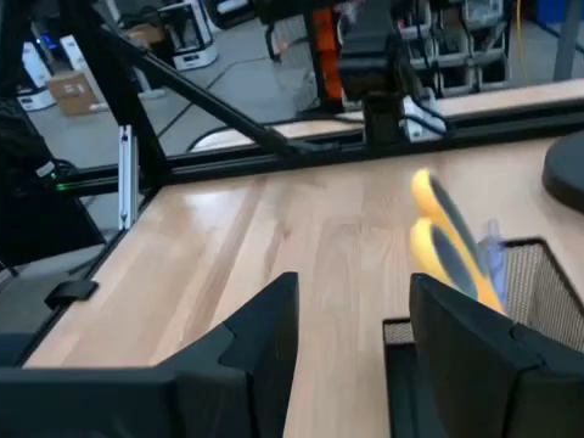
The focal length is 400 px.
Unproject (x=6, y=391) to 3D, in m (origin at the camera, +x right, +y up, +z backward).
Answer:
(-0.025, -0.015, -0.036)

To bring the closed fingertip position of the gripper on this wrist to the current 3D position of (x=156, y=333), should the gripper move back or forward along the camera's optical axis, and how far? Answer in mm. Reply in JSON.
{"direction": "forward", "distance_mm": 272}

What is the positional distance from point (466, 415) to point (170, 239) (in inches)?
18.78

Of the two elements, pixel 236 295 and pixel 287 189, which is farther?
pixel 287 189

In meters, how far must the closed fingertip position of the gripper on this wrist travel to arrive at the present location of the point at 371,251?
0.299

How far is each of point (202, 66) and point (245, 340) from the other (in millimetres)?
5207

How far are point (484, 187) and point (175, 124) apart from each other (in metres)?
3.334

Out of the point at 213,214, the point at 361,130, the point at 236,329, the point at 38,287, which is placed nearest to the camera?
the point at 236,329

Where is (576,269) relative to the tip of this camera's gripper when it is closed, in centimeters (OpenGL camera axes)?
(22.5, -2.3, -20.8)

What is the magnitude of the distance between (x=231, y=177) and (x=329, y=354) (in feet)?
1.203

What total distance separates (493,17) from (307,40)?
1.069 m

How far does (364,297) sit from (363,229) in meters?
0.100

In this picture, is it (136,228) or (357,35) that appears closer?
(357,35)

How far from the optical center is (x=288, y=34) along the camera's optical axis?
8.114 feet

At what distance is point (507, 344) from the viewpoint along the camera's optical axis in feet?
0.205

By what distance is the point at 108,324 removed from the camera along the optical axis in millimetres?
408

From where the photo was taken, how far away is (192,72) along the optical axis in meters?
4.719

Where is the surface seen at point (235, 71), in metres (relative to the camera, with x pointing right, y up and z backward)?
(-0.607, 1.607, -4.299)

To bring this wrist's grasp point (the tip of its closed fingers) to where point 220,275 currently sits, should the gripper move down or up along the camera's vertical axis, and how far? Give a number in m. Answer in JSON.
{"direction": "down", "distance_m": 0.042}

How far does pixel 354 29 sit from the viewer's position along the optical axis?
48.3cm

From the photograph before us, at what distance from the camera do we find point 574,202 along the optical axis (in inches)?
14.47

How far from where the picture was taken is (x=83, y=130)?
401.4cm

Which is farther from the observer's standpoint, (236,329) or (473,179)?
(473,179)

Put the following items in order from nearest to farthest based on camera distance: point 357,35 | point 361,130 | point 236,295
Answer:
point 236,295, point 357,35, point 361,130

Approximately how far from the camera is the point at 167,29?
4811 millimetres

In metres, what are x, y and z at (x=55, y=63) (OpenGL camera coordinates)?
(-2.486, 1.635, -4.244)

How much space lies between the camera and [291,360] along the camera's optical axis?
0.090 m
